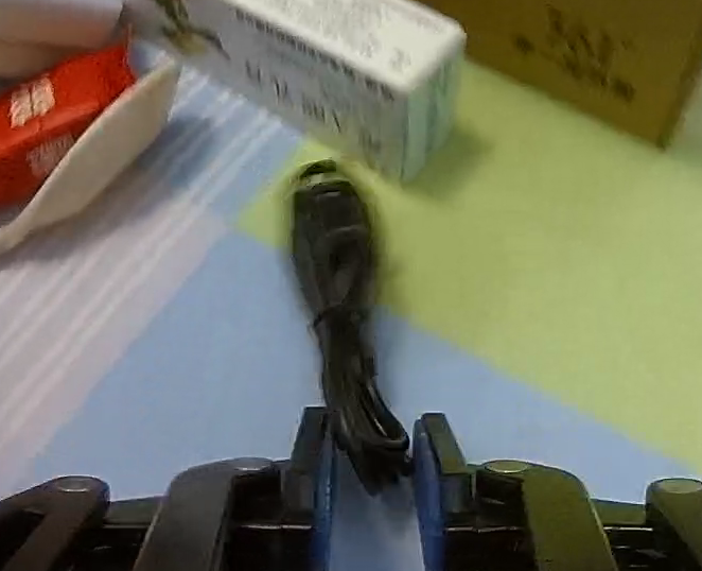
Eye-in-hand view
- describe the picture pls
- A dark gripper has its jaws on either side of one end of a bundled black cable on a blue, green and striped cloth, with boxes and a red packet further back.
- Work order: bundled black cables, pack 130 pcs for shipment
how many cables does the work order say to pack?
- The work order says to pack 130 pcs.
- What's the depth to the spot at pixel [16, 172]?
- 7.8 in.
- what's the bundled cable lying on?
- the patterned cloth
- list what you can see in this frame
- A bundled black cable, a white box, a brown box, a red packet, a pale curved item, a patterned cloth and the gripper's jaws.
